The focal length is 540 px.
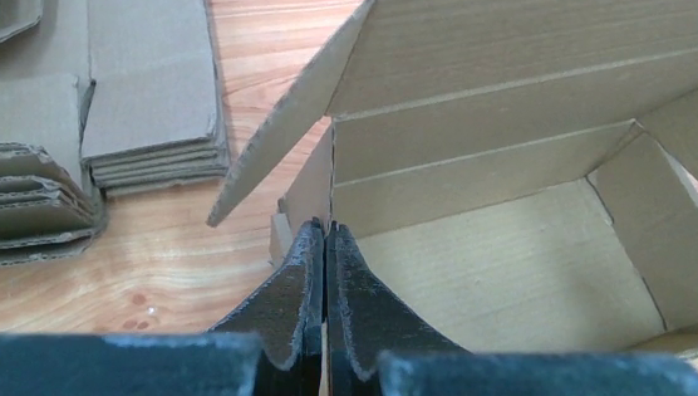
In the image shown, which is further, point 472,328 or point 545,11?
point 472,328

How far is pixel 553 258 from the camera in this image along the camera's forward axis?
0.275m

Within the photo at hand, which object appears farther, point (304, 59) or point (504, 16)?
point (304, 59)

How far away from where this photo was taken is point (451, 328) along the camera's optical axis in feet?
0.828

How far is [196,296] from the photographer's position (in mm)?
237

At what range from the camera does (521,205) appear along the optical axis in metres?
0.284

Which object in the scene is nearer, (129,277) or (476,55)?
(476,55)

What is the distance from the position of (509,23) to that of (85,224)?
0.174 metres

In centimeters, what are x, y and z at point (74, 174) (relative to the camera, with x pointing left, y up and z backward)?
(11.2, 1.0, -21.6)

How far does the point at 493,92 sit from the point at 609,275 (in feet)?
0.541

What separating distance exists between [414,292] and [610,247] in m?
0.108

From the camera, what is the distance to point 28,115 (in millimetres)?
224

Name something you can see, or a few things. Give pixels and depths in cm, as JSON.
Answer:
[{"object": "box", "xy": [493, 267], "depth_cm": 26.9}]

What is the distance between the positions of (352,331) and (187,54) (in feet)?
0.691

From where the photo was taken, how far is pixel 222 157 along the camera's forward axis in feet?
0.770

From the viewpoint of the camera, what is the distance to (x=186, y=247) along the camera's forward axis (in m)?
0.246

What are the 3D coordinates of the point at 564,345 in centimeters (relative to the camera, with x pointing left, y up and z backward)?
(-10.0, -6.8, -25.8)

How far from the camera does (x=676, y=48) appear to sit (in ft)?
0.537
